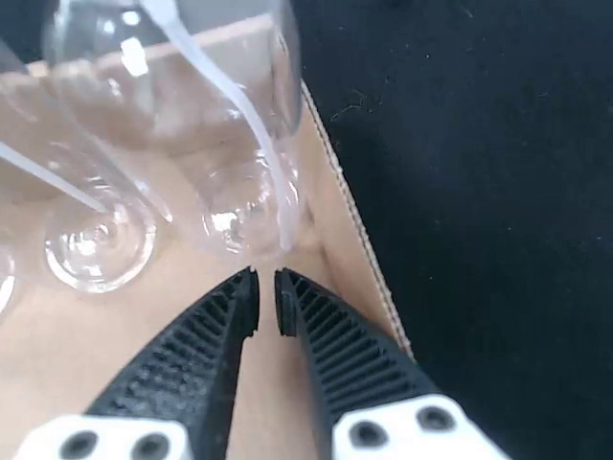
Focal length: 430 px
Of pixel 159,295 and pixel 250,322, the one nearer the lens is pixel 250,322.
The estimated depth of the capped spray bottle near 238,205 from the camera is 6.2 inches.
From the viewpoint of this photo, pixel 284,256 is 6.0 inches away.
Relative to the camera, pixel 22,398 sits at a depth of 5.5 inches.
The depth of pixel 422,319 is 5.5 inches.
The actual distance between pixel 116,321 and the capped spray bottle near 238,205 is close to 2.2 inches.
